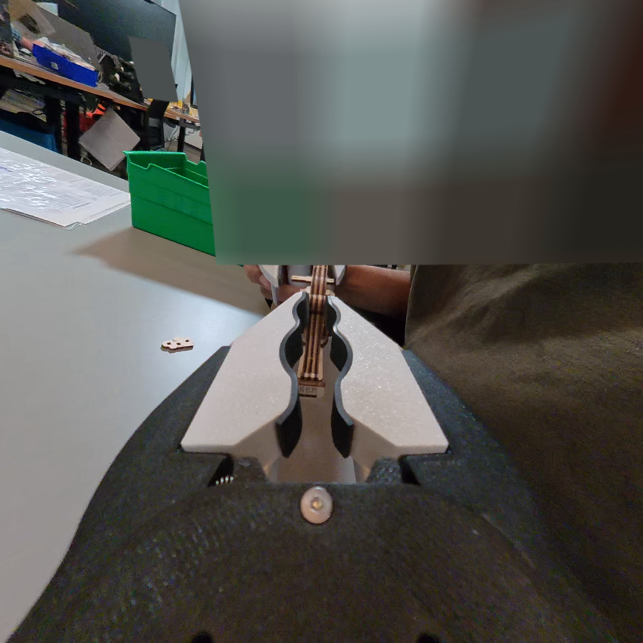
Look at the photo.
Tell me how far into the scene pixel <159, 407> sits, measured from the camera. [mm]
Roughly 74mm.
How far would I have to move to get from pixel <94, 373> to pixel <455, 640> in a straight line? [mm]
The distance is about 251mm.
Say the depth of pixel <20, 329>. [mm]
It's about 208mm away.
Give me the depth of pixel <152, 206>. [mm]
399mm from the camera.
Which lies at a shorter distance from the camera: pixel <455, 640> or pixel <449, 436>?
Pixel <455, 640> is in front.
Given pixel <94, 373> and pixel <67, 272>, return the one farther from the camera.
Pixel <67, 272>, it's more distant.
